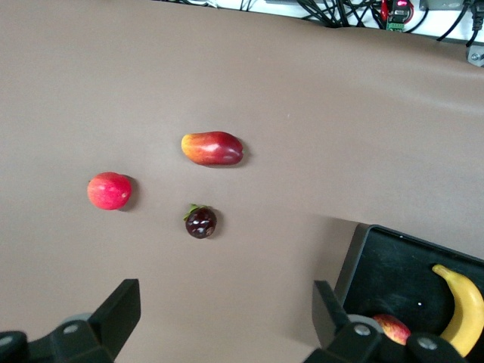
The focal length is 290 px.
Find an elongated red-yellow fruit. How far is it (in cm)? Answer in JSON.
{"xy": [214, 147], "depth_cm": 53.1}
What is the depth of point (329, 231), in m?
0.559
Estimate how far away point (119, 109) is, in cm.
62.1
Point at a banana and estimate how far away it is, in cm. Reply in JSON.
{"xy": [463, 332], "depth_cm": 48.8}
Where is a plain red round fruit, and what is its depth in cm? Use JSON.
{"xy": [110, 188], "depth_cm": 55.8}
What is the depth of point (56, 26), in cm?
64.2
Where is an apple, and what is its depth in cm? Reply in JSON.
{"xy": [395, 329], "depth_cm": 48.1}
